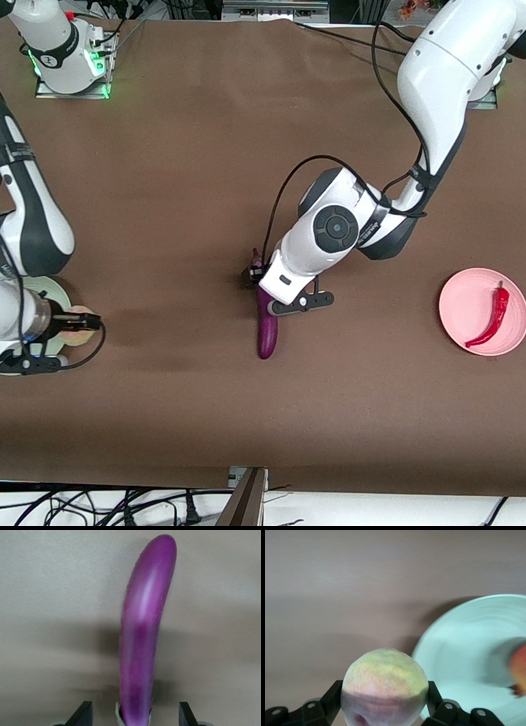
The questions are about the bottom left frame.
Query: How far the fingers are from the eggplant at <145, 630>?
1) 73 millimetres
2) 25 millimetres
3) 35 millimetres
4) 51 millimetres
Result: 1
